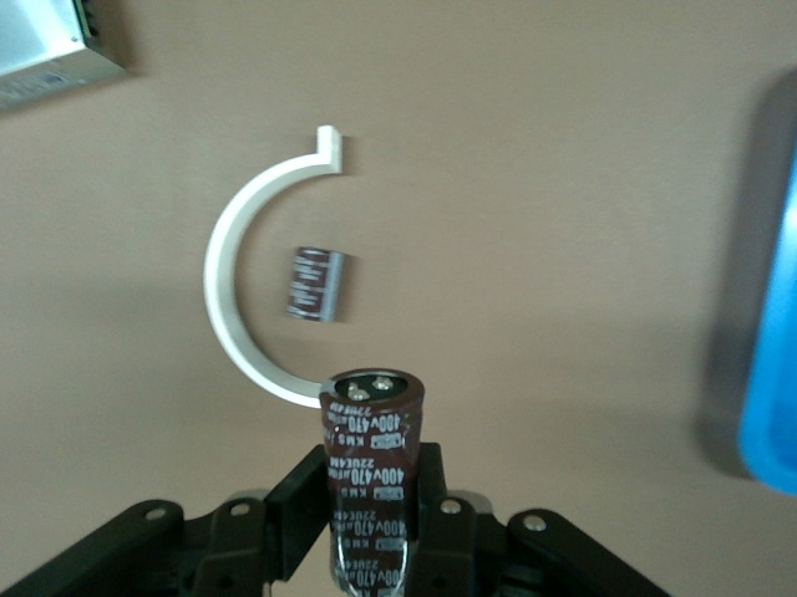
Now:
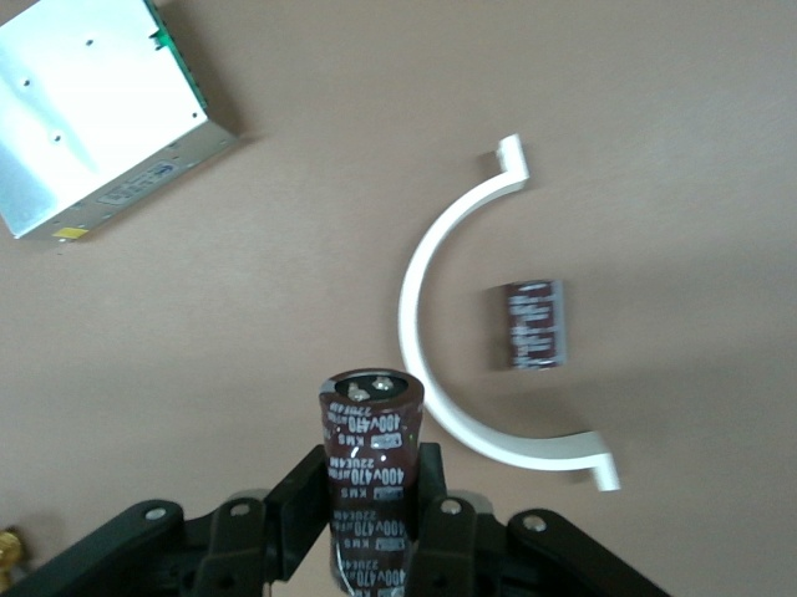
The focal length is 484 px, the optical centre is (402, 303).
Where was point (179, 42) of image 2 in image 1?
out of view
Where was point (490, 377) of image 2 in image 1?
[276, 319]
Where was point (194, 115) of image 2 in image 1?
[74, 39]
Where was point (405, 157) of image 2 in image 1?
[255, 122]
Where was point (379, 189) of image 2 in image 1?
[228, 144]
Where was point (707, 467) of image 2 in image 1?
[435, 439]
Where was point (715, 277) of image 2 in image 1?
[477, 287]
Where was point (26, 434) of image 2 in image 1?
out of view
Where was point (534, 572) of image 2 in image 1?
on the gripper
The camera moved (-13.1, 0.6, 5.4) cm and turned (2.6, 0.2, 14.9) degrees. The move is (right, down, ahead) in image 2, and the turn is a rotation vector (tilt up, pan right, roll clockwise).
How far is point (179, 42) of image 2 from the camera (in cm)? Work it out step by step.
Match in image 1: out of view, so can't triangulate
Depth ≈ 28.6 cm
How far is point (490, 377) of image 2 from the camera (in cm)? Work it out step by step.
Match in image 1: (276, 319)
Lens distortion: small
With the camera's turn undone = (276, 319) rotated by (-2.6, -0.2, -14.9) degrees = (285, 373)
Shift in x = 285 − 490 = -205 px
Pixels from centre = 285 − 402 = -117 px
Depth = (focal length × move right − pixels from centre × move ahead) ÷ shift = (484 × (-13.1) − (-117) × 5.4) ÷ (-205) = (-6340.4 − (-631.8)) ÷ (-205) = -5708.6 ÷ (-205) = 27.8 cm
